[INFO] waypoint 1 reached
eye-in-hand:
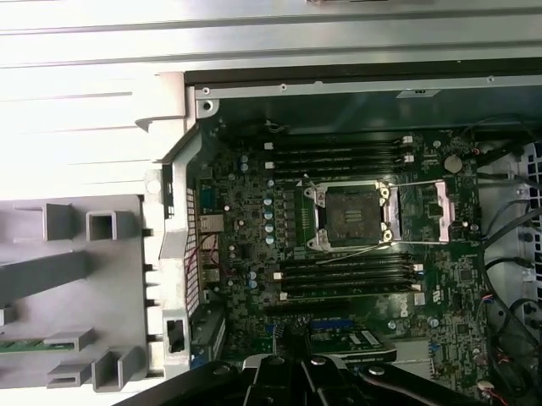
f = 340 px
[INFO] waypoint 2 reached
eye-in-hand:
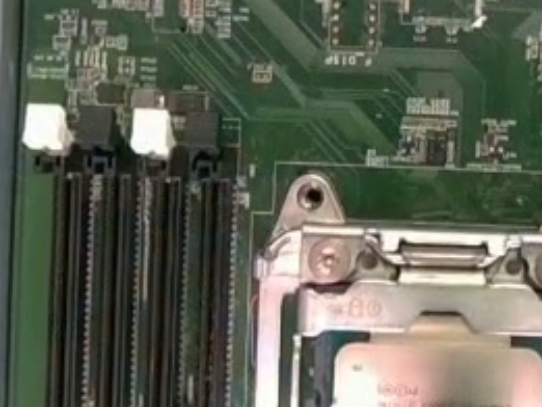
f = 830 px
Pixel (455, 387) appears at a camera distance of 6.5 inches.
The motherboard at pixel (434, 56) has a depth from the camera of 6.7 inches.
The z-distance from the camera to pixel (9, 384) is 7.4 inches.
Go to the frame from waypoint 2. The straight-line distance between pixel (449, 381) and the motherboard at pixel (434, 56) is 2.6 inches.
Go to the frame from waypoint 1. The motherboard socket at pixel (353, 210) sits 14.3 inches from the camera.
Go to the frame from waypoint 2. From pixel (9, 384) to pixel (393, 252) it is 3.4 inches.
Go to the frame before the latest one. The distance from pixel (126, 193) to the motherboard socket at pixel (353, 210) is 10.0 inches.
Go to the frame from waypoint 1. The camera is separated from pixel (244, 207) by 14.3 inches.
